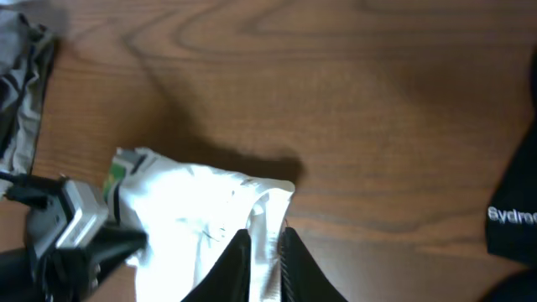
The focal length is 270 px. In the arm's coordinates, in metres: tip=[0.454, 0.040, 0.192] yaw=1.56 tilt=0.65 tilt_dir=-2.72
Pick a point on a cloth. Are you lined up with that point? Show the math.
Cloth: at (190, 202)
Going straight down, the gripper lands at: (326, 212)
Error right in the image ~ -0.136 m
Error up in the image ~ 0.009 m
Image right, in the arm's axes = (cos(yaw), sin(yaw)) = (cos(1.56), sin(1.56)) = (0.011, 1.000)
Image up, in the arm's axes = (-sin(yaw), cos(yaw)) = (-1.000, 0.011)
Move = error right * image right + error up * image up = -0.136 * (0.011, 1.000) + 0.009 * (-1.000, 0.011) = (-0.010, -0.136) m
Goal = tip + move = (0.454, 0.040) + (-0.010, -0.136) = (0.444, -0.096) m
Length of the move = sqrt((-0.010)**2 + (-0.136)**2) = 0.136 m
Lined up (within 0.02 m)? 0.136 >= 0.02, so no
